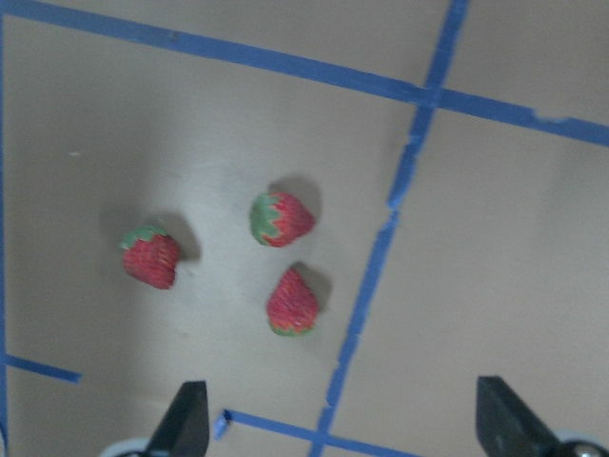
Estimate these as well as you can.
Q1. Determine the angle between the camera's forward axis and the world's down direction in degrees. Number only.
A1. 20

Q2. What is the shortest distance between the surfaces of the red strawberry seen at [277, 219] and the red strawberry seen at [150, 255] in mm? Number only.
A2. 50

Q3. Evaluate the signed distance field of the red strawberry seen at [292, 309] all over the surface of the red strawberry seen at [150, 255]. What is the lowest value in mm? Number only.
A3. 55

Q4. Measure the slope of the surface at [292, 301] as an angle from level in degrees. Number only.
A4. 45

